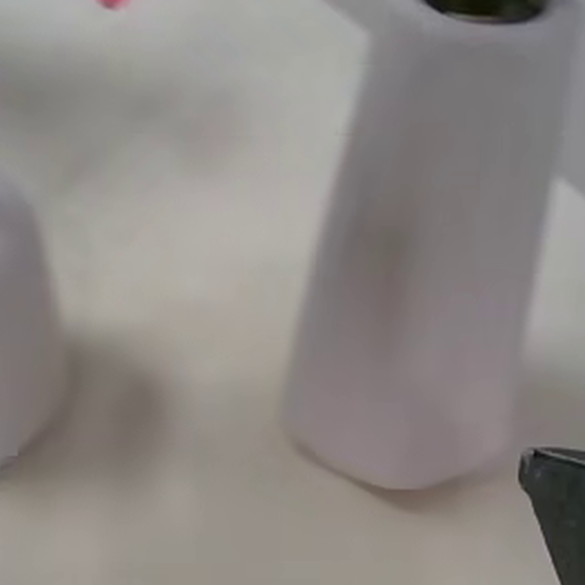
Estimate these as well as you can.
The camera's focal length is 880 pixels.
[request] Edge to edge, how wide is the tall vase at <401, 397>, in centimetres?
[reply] 5.4
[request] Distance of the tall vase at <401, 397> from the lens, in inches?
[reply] 9.6
